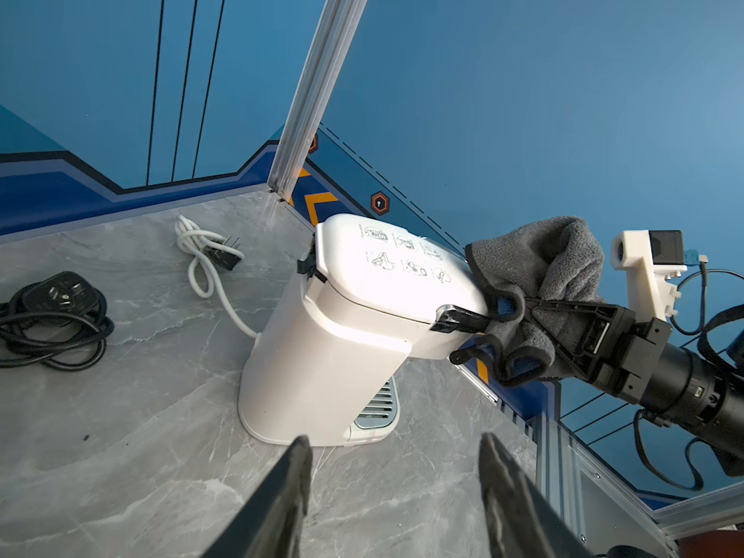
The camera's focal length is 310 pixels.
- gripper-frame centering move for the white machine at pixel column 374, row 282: Left by 1 inch, then down by 1 inch.
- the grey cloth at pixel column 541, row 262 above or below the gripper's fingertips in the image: Above.
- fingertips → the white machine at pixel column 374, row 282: 6 inches.
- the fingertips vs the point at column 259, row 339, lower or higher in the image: Lower.
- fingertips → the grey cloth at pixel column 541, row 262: 10 inches.
